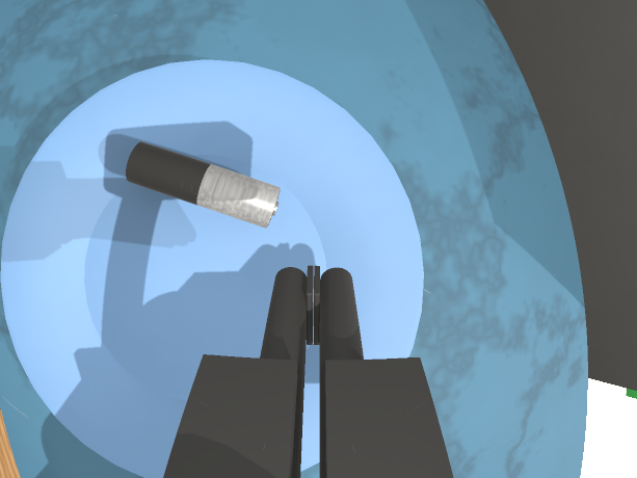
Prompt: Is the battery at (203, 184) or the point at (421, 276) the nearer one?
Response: The battery at (203, 184)

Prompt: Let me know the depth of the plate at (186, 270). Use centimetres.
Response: About 14.1cm

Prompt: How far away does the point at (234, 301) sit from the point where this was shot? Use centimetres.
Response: About 14.5cm

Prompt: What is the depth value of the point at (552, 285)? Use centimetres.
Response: About 19.9cm

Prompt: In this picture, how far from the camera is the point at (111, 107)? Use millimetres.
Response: About 125mm

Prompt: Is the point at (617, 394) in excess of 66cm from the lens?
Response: Yes

